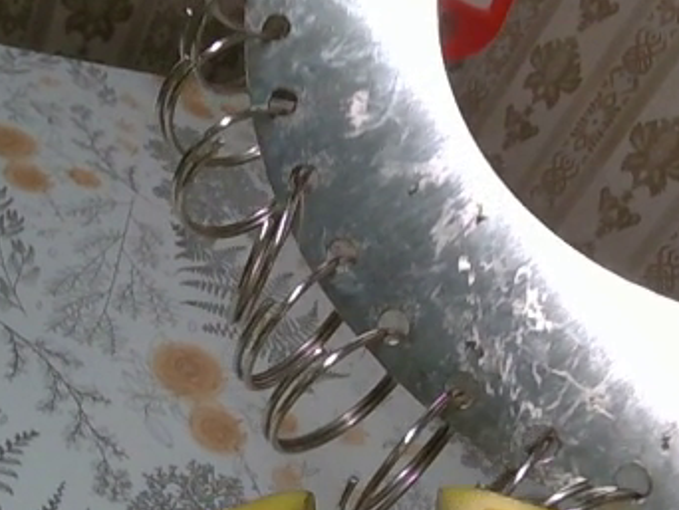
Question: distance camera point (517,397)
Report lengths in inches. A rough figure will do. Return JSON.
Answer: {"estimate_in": 4}

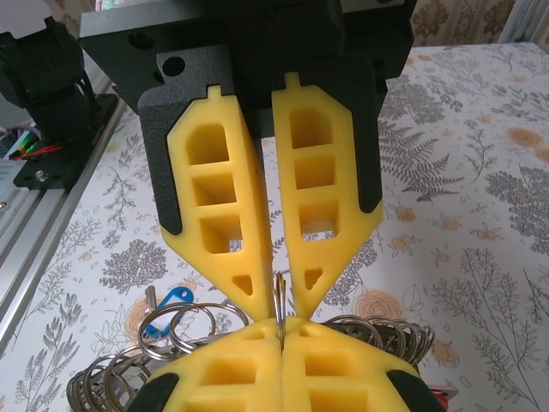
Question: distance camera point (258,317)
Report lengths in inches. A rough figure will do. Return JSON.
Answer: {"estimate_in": 4}

